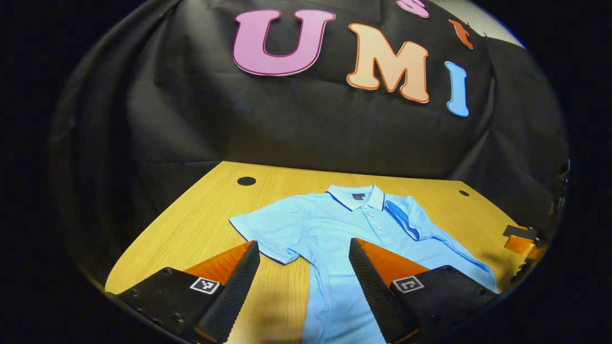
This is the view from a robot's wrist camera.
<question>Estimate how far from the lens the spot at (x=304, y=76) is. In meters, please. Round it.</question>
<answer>0.45 m</answer>
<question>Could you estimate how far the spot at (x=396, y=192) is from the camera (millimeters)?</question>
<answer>491 mm</answer>
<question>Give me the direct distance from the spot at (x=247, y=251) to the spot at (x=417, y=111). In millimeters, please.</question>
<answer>672 mm</answer>
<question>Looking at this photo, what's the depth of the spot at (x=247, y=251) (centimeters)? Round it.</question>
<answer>12 cm</answer>
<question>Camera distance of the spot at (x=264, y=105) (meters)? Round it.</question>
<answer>0.49 m</answer>
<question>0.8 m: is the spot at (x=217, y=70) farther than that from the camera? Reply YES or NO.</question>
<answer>NO</answer>
